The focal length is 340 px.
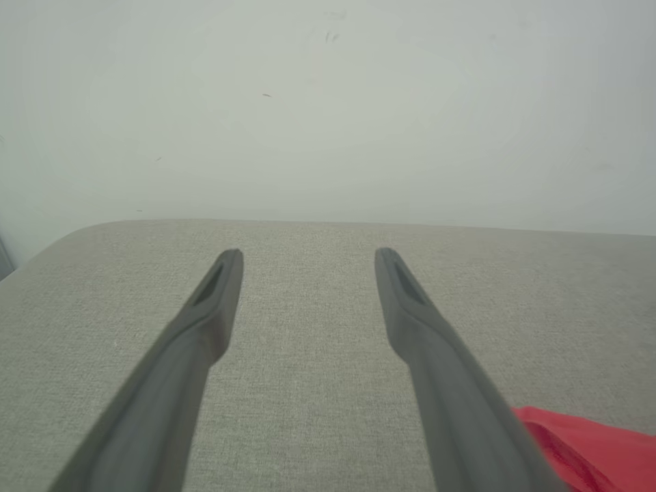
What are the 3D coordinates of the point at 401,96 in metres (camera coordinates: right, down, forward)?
(0.126, -0.258, 0.569)

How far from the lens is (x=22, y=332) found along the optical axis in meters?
0.294

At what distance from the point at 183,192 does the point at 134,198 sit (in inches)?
4.20

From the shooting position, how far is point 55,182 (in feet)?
2.155

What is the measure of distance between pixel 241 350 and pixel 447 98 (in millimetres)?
530

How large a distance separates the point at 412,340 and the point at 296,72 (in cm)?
57.1

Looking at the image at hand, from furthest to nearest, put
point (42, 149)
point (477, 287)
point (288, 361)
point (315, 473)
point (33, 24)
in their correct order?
1. point (42, 149)
2. point (33, 24)
3. point (477, 287)
4. point (288, 361)
5. point (315, 473)

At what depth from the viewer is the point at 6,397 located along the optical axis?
235 mm

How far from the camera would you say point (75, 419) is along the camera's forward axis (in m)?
0.224

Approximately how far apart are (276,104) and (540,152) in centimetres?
49.7

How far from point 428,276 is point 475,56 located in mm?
403

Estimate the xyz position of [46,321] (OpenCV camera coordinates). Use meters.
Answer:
(-0.267, 0.072, 0.305)

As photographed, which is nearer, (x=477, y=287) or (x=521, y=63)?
(x=477, y=287)

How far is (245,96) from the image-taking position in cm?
56.8

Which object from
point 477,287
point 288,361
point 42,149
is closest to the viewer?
point 288,361

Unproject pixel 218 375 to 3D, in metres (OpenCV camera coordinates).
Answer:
(-0.085, 0.100, 0.258)

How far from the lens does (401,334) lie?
0.083 metres

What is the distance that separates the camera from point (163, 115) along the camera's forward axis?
1.919 ft

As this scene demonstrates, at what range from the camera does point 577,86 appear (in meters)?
0.561

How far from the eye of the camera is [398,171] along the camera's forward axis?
63.8cm

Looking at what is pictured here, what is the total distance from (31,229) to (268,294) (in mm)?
716

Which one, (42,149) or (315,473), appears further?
(42,149)
